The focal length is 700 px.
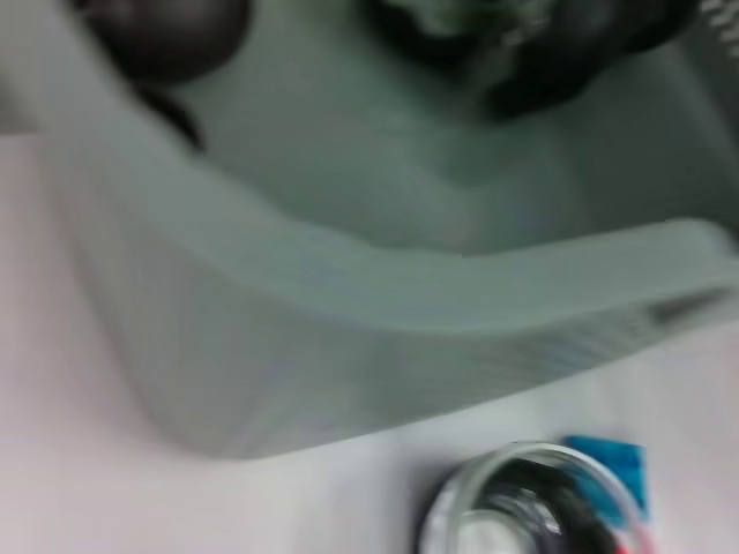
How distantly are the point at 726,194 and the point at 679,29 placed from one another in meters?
0.087

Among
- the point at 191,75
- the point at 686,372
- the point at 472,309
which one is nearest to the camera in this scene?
the point at 472,309

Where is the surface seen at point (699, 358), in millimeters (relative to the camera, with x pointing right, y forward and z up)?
(157, 331, -36)

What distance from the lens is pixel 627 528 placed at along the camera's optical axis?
24.4cm

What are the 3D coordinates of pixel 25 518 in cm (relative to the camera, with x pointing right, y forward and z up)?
(-10.5, 22.2, -7.4)

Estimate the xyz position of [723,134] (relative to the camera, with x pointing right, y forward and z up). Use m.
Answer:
(0.194, 0.382, 0.079)

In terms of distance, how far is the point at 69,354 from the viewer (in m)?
0.243

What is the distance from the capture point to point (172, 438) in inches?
9.50

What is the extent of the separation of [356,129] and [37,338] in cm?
15.7

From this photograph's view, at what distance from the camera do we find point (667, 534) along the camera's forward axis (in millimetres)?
292

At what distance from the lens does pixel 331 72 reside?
323 mm

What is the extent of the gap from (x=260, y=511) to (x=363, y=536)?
1.50 inches

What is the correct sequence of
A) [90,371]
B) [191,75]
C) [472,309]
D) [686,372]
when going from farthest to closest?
[686,372], [191,75], [90,371], [472,309]

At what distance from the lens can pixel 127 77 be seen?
0.272 m

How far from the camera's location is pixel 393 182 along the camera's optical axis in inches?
12.23

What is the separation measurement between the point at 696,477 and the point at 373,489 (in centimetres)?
14.8

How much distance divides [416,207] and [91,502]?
0.172 meters

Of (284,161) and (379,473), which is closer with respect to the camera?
(379,473)

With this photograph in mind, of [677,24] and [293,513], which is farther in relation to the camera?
[677,24]

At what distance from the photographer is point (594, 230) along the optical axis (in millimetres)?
333

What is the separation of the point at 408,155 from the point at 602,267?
244mm

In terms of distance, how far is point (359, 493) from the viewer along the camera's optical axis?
0.257 metres

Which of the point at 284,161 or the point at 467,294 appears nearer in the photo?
the point at 467,294
